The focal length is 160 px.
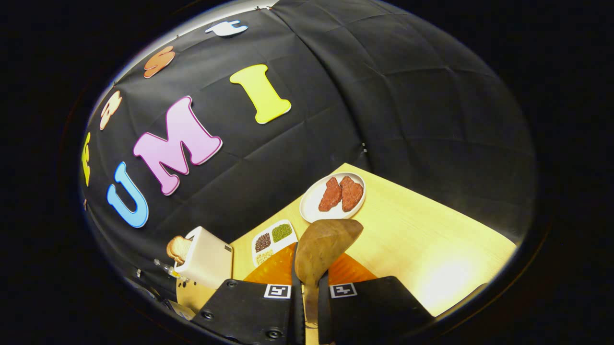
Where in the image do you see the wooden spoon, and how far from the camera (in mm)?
(326,247), 88 mm

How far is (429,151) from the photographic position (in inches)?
21.45

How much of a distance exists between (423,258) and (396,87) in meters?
0.676

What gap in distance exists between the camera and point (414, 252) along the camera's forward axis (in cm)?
18.5

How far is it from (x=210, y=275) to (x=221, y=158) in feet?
1.513

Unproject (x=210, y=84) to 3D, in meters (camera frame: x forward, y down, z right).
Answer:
(0.408, -0.415, -0.391)

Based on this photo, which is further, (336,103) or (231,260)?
(336,103)

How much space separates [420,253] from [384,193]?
0.632 ft

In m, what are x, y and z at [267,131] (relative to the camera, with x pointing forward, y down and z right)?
(0.568, -0.202, -0.160)

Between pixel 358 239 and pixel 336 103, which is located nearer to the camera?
pixel 358 239

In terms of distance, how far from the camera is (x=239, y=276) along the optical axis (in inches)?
13.05

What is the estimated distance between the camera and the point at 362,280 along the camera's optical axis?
71 mm

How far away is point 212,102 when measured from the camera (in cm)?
43.9

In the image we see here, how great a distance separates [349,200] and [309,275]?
0.980 feet

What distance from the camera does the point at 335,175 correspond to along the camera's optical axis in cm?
47.9

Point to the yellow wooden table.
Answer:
[431, 239]

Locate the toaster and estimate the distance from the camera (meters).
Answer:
(204, 261), 0.292 meters

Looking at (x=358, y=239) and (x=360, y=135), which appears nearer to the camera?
(x=358, y=239)

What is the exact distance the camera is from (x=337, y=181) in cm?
46.1

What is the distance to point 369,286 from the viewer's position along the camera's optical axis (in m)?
0.059
